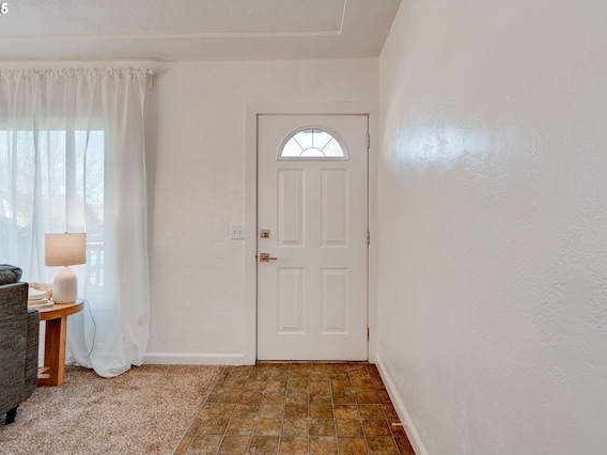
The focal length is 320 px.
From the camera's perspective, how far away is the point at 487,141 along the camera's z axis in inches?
38.5

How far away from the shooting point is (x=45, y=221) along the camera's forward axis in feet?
8.46

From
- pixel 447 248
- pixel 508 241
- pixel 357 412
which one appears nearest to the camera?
pixel 508 241

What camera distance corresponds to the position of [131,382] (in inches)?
91.8

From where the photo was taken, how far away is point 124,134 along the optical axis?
8.31 feet

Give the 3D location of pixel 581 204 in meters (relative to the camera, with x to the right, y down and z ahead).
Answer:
(0.55, -0.05, 0.64)

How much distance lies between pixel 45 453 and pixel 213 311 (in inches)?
50.0

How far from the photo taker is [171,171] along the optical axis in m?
2.66

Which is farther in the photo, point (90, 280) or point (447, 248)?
point (90, 280)

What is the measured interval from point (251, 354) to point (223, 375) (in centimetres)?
27

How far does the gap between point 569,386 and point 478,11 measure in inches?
43.3

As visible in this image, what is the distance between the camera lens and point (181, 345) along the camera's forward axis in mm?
2663

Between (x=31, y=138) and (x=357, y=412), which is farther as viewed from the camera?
(x=31, y=138)

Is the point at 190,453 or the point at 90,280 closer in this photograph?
the point at 190,453

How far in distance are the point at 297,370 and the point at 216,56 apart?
8.52 feet

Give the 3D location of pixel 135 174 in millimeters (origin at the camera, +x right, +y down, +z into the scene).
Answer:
(-1351, -425, 2553)

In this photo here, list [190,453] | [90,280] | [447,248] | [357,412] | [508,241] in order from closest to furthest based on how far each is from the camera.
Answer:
1. [508,241]
2. [447,248]
3. [190,453]
4. [357,412]
5. [90,280]

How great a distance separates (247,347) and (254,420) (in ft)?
2.54

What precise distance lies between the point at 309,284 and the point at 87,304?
1787mm

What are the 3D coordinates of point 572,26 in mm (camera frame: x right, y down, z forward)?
(554, -416, 662)

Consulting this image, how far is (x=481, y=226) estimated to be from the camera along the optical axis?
102 cm

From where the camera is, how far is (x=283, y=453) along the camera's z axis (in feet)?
5.28

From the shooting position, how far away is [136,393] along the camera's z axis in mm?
2184
